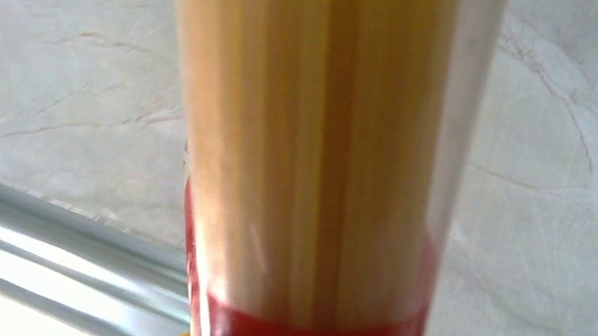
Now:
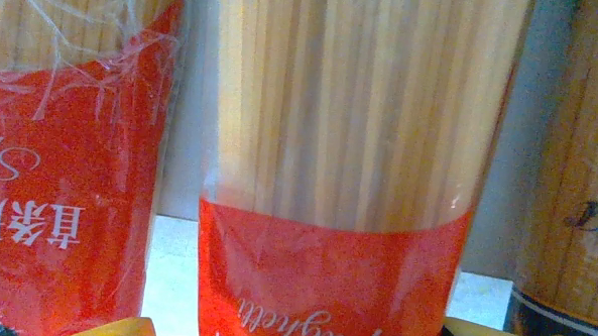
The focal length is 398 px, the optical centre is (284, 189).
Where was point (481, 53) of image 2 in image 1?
moved
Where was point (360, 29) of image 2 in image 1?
moved
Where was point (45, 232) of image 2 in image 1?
out of view
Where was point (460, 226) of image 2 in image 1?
moved
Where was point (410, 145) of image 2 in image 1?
moved
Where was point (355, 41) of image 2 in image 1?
moved
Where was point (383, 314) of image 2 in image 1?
moved
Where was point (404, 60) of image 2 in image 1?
moved
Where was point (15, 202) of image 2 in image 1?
out of view
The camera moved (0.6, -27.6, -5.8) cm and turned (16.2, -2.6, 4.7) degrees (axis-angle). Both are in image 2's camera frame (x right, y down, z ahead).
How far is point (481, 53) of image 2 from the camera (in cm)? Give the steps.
Match in image 1: it moved, so can't triangulate
Depth ≈ 6.6 cm
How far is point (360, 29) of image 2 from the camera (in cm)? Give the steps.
Match in image 1: it moved, so can't triangulate
Depth ≈ 6.3 cm
